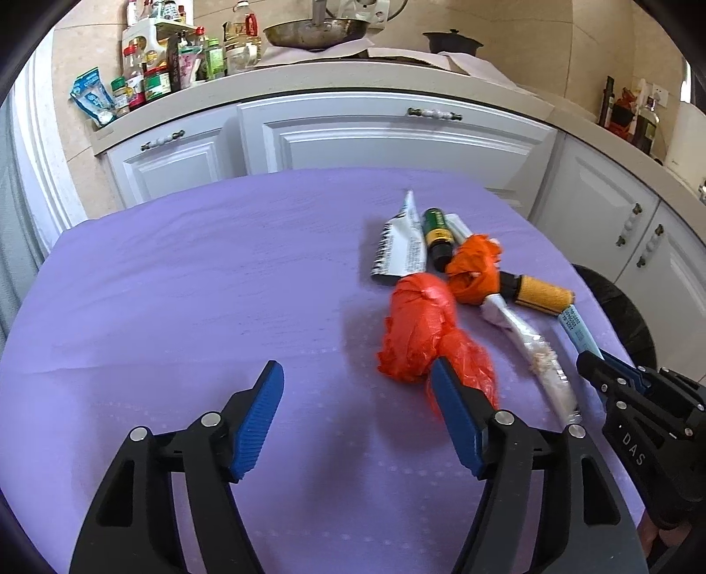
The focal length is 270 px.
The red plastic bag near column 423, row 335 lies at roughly 12.9cm from the camera.
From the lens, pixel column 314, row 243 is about 23.9cm away.
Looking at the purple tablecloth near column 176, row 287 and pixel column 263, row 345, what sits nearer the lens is pixel column 263, row 345.
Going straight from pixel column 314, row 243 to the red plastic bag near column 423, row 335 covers 14.7cm.
